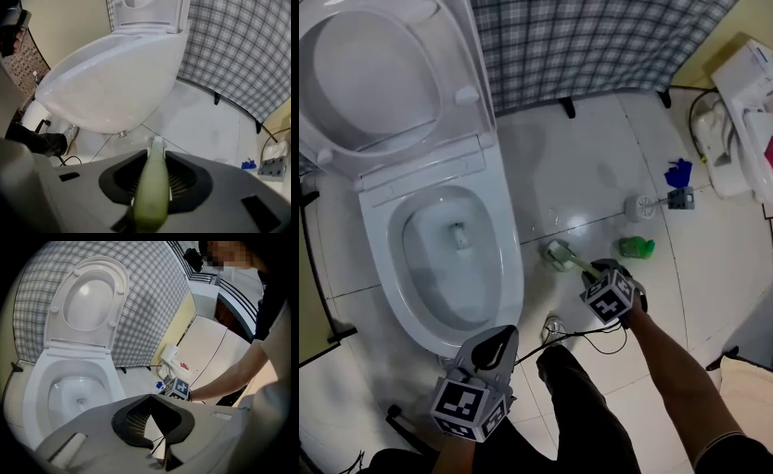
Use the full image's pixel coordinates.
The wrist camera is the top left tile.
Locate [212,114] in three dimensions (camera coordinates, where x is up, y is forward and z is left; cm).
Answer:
(1.3, 48.7, -49.8)

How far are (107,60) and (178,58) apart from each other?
0.323m

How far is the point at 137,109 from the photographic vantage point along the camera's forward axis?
1.085 feet

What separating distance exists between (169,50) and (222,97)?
0.652m

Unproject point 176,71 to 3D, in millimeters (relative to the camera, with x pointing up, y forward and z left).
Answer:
(253, 389, -172)

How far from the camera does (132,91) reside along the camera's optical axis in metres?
0.241

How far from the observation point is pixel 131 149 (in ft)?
1.445

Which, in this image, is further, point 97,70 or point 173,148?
point 173,148

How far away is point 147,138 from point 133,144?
0.296 feet

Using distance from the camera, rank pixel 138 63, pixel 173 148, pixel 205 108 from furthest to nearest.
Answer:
pixel 205 108 → pixel 173 148 → pixel 138 63

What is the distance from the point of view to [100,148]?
1.470ft

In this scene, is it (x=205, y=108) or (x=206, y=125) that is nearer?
(x=206, y=125)

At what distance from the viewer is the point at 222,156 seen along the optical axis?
0.352 metres

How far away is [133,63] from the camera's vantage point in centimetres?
17.2

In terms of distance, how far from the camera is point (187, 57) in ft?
1.502

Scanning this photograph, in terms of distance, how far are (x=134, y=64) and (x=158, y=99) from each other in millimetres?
271

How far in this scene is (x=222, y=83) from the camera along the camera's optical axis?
417 millimetres

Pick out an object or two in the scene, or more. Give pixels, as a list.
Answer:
- handle [152, 189]
